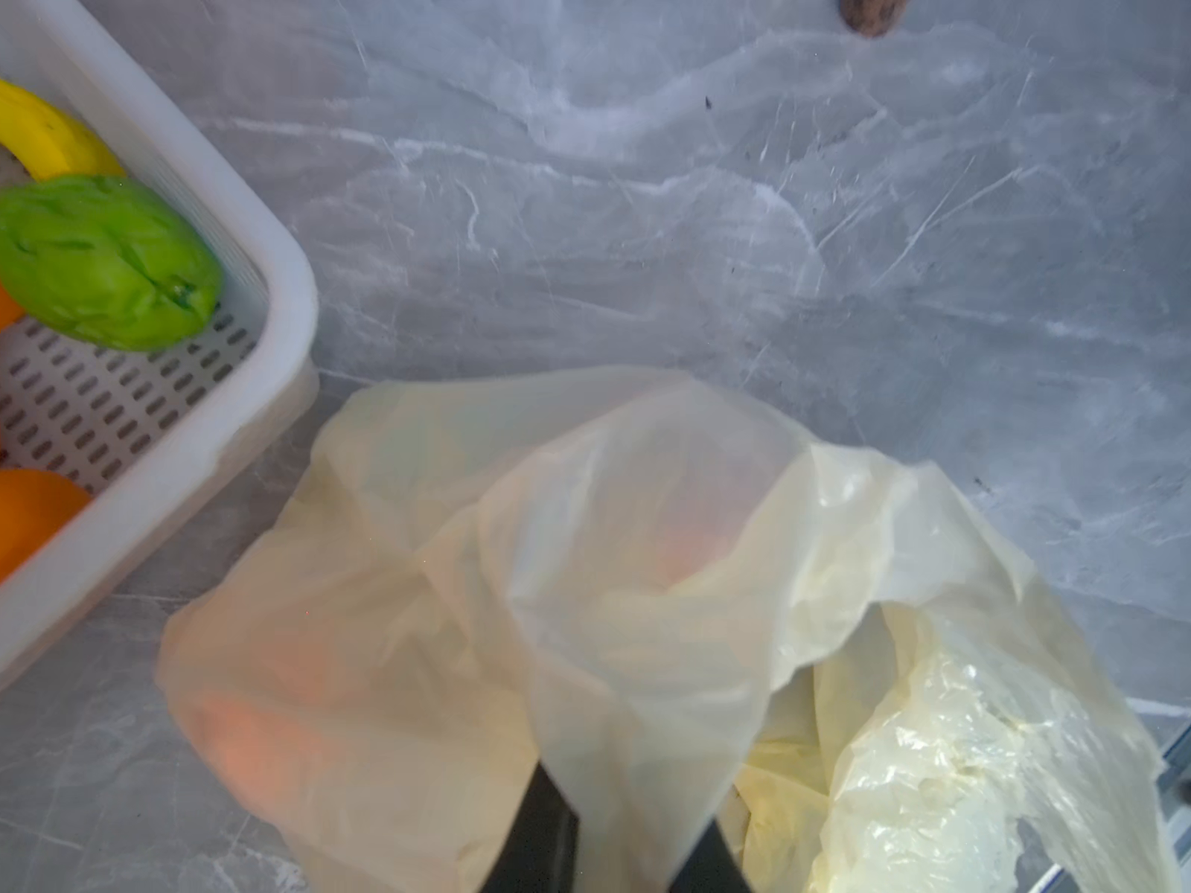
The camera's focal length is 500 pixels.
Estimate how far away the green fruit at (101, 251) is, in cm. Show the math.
Physical size ~ 6.4 cm
Edges: (77, 337), (123, 179)
Size in pixels = sqrt((123 - 77)**2 + (337 - 179)**2) = 165 px
Depth = focal length * physical size / size in pixels = 500 * 6.4 / 165 = 19.4 cm
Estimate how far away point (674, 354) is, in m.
0.286
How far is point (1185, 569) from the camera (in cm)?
29.9
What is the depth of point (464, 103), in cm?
29.7
